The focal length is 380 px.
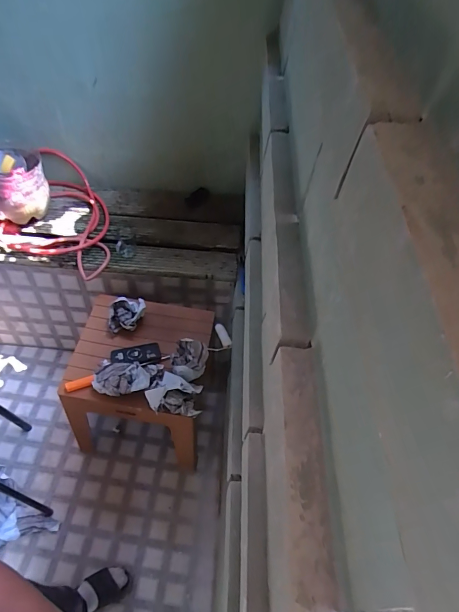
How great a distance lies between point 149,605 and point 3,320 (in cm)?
130.5

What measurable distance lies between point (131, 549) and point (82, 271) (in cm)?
105.6

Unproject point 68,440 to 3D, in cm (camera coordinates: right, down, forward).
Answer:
(-69.1, 57.6, 144.5)

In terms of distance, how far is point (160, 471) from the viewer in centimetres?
142.2

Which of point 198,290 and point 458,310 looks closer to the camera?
point 458,310

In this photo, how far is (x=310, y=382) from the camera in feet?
1.606

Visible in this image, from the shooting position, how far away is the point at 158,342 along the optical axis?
1.322 m

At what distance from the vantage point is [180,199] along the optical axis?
66.54 inches

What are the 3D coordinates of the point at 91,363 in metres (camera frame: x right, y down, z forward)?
(-0.470, 0.201, 1.211)

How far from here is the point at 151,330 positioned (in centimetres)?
133.1

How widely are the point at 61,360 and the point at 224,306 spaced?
875mm

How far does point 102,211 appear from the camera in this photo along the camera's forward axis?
5.192ft

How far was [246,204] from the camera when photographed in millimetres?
1437

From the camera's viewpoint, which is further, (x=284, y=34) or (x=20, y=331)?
(x=20, y=331)

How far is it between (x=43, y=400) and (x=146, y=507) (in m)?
0.661

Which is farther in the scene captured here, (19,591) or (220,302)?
(220,302)

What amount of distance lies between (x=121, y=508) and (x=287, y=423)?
1177 mm

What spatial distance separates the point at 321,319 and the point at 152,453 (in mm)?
1210

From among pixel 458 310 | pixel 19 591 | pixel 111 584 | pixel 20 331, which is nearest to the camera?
pixel 458 310

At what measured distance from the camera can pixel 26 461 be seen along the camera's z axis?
1.354 meters

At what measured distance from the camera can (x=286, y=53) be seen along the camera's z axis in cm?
112.6

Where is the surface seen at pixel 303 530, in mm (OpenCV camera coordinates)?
(78, 240, 364)

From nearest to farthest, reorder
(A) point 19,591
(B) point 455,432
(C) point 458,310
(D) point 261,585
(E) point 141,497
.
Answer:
(B) point 455,432 < (C) point 458,310 < (A) point 19,591 < (D) point 261,585 < (E) point 141,497
